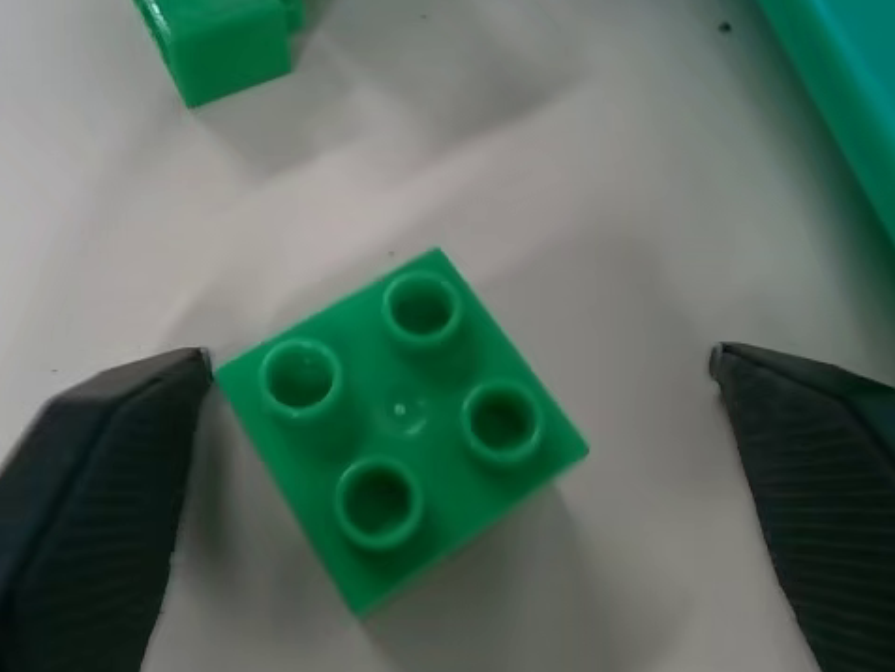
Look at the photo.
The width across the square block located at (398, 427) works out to 3.1 centimeters.
